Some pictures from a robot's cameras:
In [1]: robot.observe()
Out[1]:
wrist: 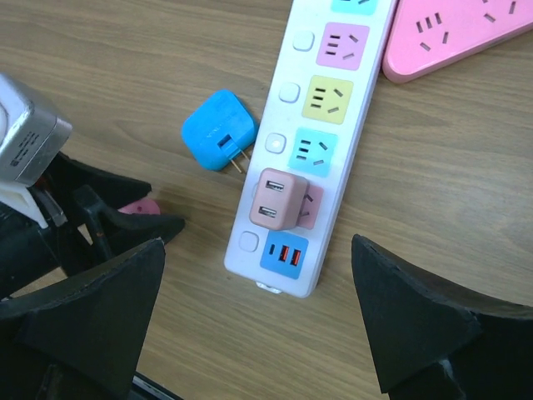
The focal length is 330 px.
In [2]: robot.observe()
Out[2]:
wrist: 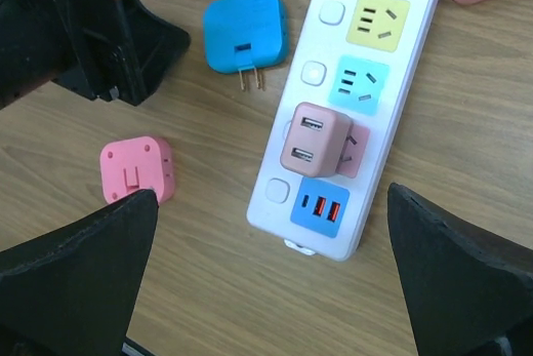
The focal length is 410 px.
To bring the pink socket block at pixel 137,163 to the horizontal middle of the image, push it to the right.
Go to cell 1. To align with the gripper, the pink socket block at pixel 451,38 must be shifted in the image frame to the left.
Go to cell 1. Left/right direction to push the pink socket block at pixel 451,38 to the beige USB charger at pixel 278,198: left.
